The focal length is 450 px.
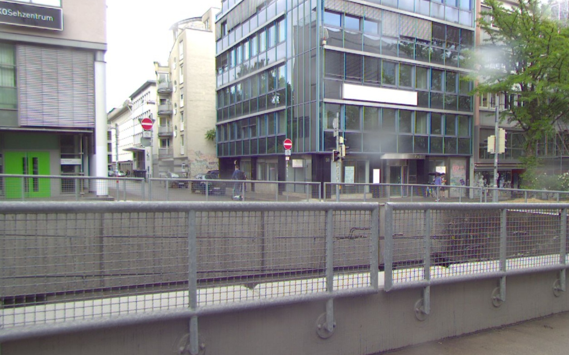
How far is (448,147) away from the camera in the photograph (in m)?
33.4

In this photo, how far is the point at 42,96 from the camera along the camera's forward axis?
791 inches

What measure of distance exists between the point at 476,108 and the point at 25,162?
3105 centimetres

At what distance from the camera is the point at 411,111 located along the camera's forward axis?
103ft

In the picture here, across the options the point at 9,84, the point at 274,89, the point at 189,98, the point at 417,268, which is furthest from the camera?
the point at 189,98

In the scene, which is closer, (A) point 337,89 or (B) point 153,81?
(A) point 337,89

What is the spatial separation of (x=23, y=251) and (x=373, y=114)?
24.4m

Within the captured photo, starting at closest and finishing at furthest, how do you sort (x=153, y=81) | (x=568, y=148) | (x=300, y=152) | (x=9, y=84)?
(x=9, y=84) < (x=300, y=152) < (x=568, y=148) < (x=153, y=81)

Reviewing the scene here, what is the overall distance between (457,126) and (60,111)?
28.1 metres

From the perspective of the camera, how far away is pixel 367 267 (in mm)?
13739

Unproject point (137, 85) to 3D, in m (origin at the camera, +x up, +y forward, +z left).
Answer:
(15.12, 77.92, 25.18)

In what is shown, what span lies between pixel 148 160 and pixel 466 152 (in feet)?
173

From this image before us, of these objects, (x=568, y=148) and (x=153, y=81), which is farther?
(x=153, y=81)

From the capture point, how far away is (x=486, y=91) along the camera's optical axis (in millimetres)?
35943

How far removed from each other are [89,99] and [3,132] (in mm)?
4004

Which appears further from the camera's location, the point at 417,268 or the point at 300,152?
the point at 300,152

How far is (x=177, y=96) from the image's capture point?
183 ft

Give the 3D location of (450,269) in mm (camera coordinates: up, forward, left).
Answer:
(-3125, 15704, -5868)

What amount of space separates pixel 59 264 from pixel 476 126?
107ft

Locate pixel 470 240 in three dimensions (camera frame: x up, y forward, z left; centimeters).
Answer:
(-53, 395, -166)

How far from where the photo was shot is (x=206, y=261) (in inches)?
439

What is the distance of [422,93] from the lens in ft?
105

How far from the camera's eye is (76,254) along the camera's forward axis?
31.9 ft
